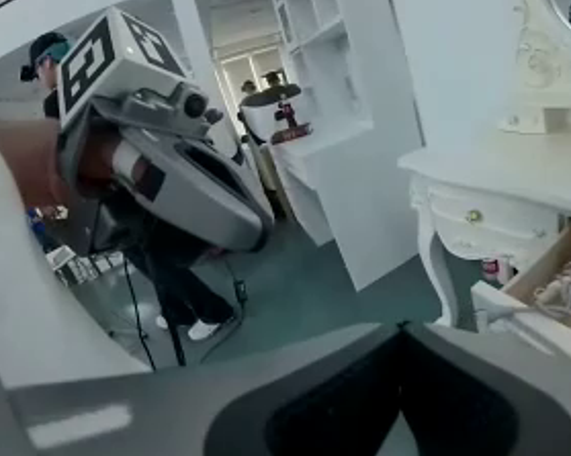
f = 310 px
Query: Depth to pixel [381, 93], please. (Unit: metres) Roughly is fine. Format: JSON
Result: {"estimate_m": 1.4}
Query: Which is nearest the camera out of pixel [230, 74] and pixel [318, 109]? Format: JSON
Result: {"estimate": "pixel [318, 109]"}
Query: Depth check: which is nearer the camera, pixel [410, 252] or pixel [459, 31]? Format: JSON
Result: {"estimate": "pixel [459, 31]"}
